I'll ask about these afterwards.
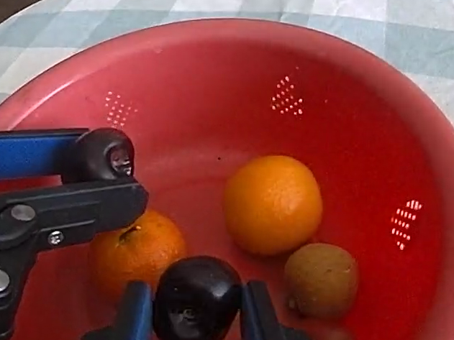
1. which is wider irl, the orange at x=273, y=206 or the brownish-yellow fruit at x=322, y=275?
orange
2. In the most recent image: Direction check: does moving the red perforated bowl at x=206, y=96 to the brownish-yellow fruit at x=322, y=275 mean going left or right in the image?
right
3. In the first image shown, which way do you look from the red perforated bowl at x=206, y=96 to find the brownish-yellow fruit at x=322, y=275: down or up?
down
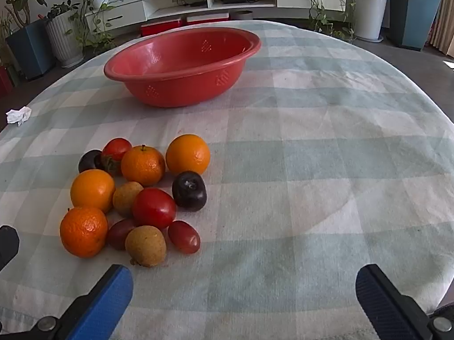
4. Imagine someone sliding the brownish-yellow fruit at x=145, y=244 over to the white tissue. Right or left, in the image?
left
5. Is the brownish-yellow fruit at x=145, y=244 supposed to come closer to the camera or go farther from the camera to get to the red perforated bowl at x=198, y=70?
farther
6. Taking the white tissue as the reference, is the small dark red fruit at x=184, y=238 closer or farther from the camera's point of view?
closer
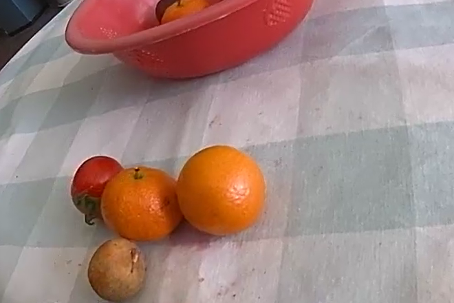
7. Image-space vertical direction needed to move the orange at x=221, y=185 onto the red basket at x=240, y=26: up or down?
up
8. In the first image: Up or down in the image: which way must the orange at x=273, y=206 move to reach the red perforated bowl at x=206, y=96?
up
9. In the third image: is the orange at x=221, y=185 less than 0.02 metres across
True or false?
False.
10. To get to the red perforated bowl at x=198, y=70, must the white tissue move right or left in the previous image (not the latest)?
right
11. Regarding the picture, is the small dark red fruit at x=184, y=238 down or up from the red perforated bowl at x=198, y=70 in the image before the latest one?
down
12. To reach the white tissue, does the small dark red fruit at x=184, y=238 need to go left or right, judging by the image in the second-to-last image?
left
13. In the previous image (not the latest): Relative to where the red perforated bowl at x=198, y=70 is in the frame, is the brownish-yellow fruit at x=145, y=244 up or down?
down
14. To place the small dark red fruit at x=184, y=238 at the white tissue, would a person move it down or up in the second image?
up
